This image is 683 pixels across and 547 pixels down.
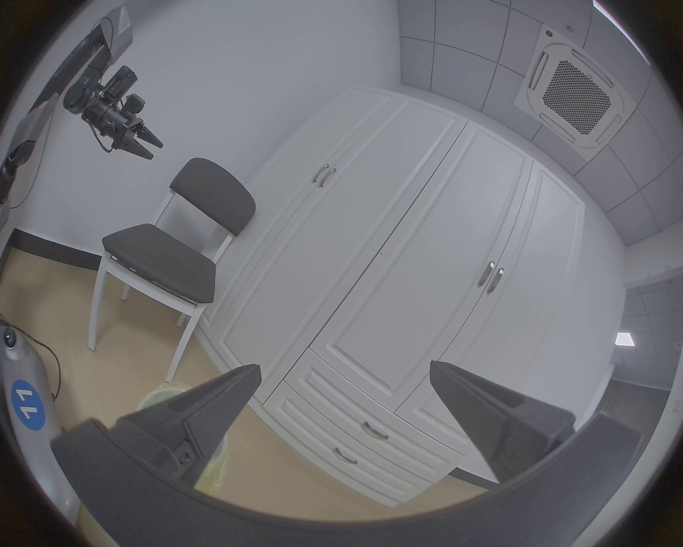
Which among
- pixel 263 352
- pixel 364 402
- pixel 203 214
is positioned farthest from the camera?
pixel 203 214

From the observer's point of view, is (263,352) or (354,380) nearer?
(354,380)

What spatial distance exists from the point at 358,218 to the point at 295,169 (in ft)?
1.43

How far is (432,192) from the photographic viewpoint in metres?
0.66

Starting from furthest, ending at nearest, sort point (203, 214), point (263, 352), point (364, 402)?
point (203, 214) → point (263, 352) → point (364, 402)

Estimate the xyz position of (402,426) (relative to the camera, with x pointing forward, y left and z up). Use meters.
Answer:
(0.536, -0.225, -0.554)

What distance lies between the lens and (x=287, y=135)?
3.531 ft

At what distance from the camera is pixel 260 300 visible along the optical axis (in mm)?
740

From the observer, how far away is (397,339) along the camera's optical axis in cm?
60.2

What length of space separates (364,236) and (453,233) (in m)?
0.34

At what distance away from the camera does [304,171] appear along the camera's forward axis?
807 millimetres

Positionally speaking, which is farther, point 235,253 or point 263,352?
point 235,253

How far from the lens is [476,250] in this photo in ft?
1.92

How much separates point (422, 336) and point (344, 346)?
0.28 m

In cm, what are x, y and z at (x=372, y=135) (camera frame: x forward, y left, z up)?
(76.6, -15.2, 67.1)

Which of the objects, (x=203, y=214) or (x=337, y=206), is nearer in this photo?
(x=337, y=206)

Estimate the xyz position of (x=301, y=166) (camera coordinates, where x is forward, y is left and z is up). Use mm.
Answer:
(816, 194, 524)

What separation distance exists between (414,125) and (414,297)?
0.83 meters

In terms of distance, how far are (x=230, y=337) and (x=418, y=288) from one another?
0.83 metres

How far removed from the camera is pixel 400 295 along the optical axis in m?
0.62

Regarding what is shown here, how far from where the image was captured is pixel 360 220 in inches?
27.65

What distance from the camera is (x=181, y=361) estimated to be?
2.014ft

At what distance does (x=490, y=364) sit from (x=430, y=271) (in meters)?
0.41
